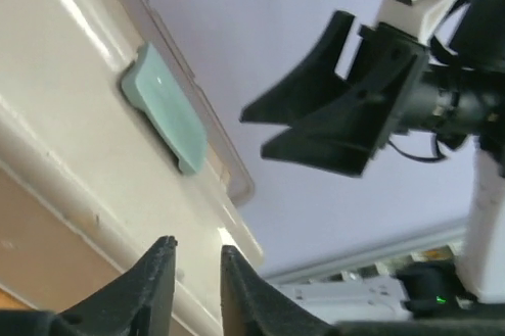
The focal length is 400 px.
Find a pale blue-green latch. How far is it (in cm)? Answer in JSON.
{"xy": [148, 84], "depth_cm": 25.9}
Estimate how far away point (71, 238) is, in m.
0.252
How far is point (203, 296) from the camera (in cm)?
31.9
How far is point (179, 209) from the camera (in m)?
0.300
